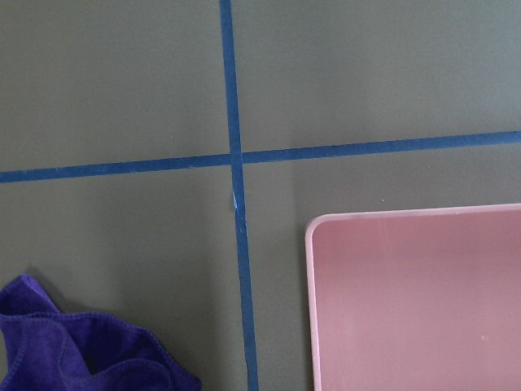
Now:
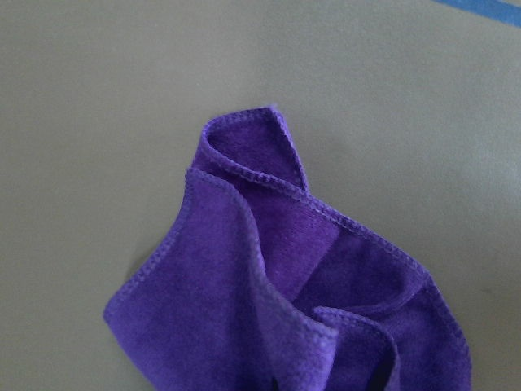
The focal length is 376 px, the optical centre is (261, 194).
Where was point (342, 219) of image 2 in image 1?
[88, 314]
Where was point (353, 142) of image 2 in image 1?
[82, 269]
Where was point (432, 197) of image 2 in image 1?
[135, 281]
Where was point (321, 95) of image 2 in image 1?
[56, 250]
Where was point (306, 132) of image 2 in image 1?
[55, 273]
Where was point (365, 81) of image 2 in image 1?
[76, 234]
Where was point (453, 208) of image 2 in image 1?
[148, 282]
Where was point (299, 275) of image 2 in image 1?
[75, 353]
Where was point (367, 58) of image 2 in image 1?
[71, 221]
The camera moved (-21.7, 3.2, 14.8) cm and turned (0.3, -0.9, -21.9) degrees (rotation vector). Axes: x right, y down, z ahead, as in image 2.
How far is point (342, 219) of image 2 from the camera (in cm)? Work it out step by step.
In image 1: (88, 314)
Lens distortion: small
Corrected for the turn = (88, 314) rotated by (-0.3, 0.9, 21.9) degrees = (62, 244)
Parallax in x = 62 − 342 = -280 px
Pixels from centre = 62 − 261 = -199 px
Depth = (focal length × move right − pixels from centre × move ahead) / parallax = (376 × (-21.7) − (-199) × 14.8) / (-280) = (-8159.2 − (-2945.2)) / (-280) = -5214 / (-280) = 18.6 cm
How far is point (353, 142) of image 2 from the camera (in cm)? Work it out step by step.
In image 1: (82, 269)
Lens distortion: small
Corrected for the turn = (82, 269) rotated by (-0.3, 0.9, 21.9) degrees = (74, 200)
Parallax in x = 74 − 353 = -279 px
Pixels from centre = 74 − 261 = -187 px
Depth = (focal length × move right − pixels from centre × move ahead) / parallax = (376 × (-21.7) − (-187) × 14.8) / (-279) = (-8159.2 − (-2767.6)) / (-279) = -5391.6 / (-279) = 19.3 cm
